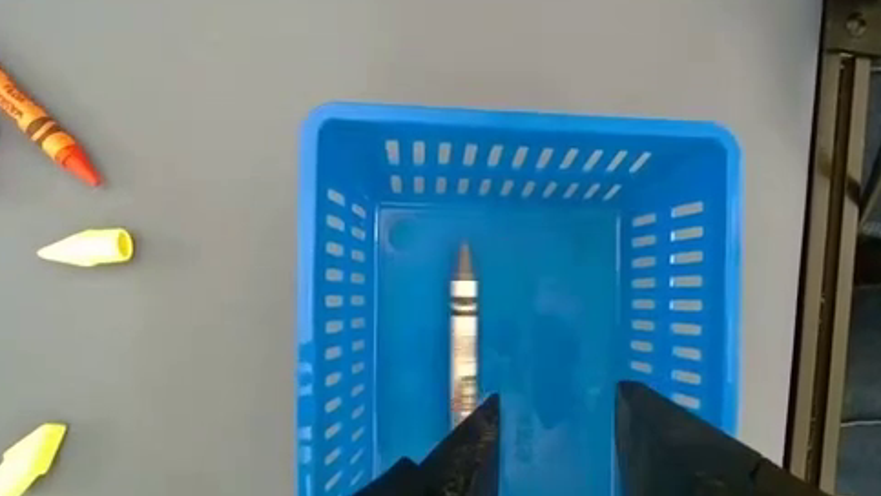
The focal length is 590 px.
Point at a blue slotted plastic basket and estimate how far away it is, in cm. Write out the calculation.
Position in the image: (334, 341)
Edges: (296, 364), (737, 372)
Span in pixels = √((737 - 296)² + (372 - 364)²) = 441 px
Real span ≈ 11.3 cm
Distance from the camera = focal length · real span / span in pixels = 590 · 11.3 / 441 = 15.1 cm
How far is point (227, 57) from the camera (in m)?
0.19
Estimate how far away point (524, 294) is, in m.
0.21
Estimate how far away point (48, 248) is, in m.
0.18
